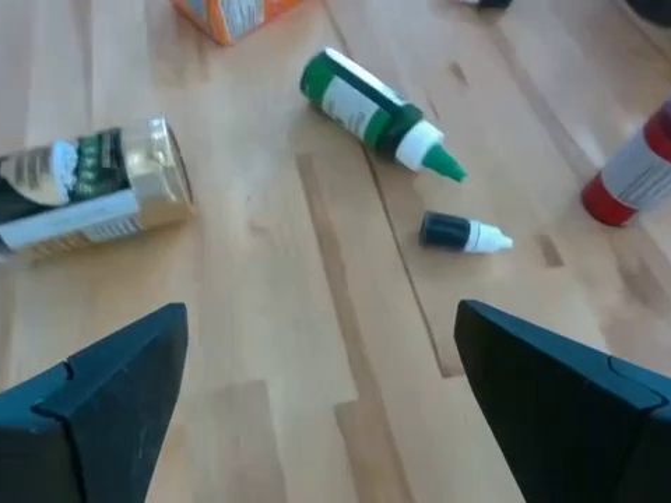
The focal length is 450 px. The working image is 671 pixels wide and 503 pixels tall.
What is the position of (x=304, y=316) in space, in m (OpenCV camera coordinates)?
(-0.018, 0.035, 0.245)

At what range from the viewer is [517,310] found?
0.252 m

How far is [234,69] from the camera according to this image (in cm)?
32.3

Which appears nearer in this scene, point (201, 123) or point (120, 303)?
point (120, 303)

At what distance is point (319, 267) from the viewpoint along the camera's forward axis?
0.258 metres

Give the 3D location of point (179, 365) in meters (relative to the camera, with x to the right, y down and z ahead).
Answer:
(-0.034, 0.025, 0.095)

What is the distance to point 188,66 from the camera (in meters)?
0.323

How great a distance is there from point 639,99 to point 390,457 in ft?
0.933

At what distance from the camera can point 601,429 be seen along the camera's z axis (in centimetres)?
7.0

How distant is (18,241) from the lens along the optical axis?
0.215 meters

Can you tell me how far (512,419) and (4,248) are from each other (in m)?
0.242

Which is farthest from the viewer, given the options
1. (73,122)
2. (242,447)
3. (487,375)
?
(73,122)

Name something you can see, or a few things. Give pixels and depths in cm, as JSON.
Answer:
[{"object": "red bottle", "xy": [656, 147], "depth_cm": 22.8}, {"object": "tiny dark dropper bottle", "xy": [460, 234], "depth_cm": 25.2}]

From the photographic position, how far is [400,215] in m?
0.274

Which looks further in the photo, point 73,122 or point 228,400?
point 73,122

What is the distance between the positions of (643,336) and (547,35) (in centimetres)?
22.4

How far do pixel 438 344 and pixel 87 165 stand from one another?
202mm

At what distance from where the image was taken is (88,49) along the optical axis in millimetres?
329
